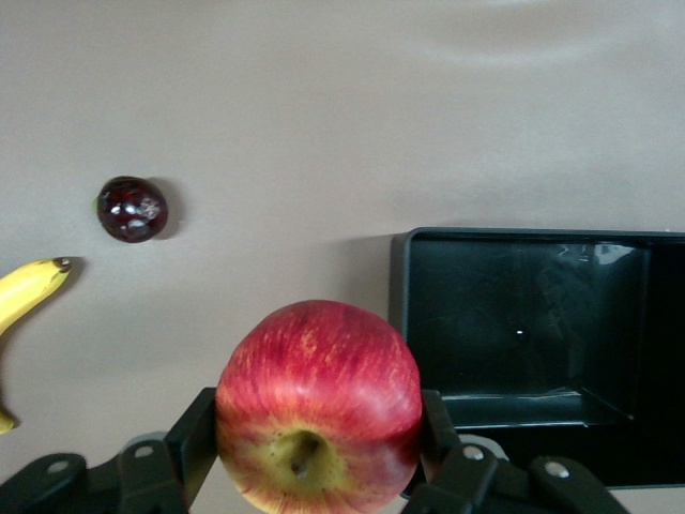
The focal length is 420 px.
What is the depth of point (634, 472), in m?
0.412
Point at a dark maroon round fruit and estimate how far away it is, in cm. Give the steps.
Location: (132, 209)
Endpoints: (132, 177), (132, 242)
Span in the image = 242 - 177 = 65 px
True span ≈ 5.9 cm
Depth = focal length × true span / span in the image = 420 × 5.9 / 65 = 38.1 cm
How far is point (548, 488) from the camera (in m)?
0.097
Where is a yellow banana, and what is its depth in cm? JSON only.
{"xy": [27, 300], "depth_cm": 38.6}
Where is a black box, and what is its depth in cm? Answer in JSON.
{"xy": [534, 235], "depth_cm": 38.8}
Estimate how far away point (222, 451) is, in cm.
13.3
